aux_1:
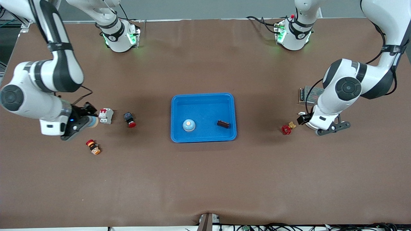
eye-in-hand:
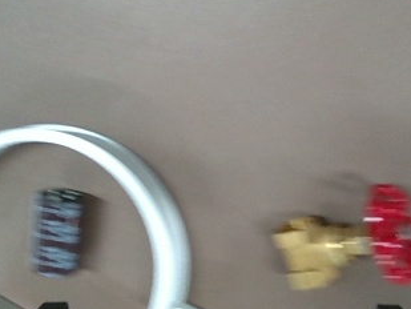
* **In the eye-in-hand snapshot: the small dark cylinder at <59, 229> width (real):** 0.028 m
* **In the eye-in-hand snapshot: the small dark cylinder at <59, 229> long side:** 0.050 m
